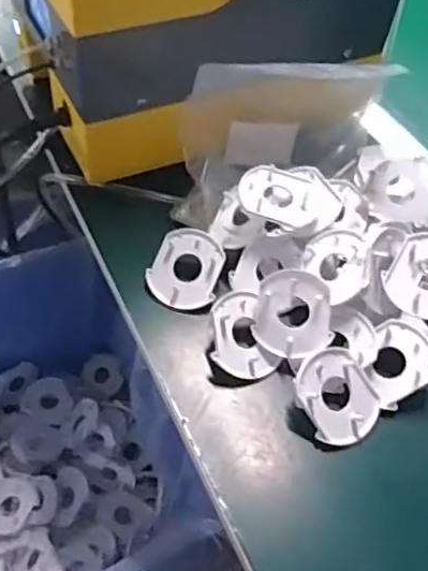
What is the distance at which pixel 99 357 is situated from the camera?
0.94 m

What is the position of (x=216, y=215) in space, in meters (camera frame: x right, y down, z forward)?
(0.002, -0.066, 0.570)

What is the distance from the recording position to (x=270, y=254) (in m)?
0.54

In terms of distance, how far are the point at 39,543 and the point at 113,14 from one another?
0.61m

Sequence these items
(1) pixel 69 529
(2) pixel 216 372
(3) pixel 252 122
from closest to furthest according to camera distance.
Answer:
(2) pixel 216 372 → (3) pixel 252 122 → (1) pixel 69 529

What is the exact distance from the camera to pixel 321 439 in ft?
1.50

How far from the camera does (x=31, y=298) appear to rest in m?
0.79

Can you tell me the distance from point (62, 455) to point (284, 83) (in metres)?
0.56

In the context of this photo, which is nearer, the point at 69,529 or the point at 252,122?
the point at 252,122

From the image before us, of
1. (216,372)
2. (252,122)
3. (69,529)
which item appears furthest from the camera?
(69,529)

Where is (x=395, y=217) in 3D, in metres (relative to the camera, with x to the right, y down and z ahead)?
(0.164, -0.063, 0.565)

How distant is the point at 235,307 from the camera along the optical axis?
1.642ft

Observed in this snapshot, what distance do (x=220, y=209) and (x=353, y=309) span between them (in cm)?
15.7

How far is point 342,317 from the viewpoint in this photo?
0.50m

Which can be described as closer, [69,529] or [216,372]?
[216,372]

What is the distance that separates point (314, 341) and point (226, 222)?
14.4cm

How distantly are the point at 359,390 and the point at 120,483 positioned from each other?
1.406ft

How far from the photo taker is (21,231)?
1243 mm

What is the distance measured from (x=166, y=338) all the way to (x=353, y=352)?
0.33 m

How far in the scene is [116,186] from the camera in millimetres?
615

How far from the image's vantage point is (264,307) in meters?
0.49

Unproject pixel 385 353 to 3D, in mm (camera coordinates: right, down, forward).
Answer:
(137, 54, 501)
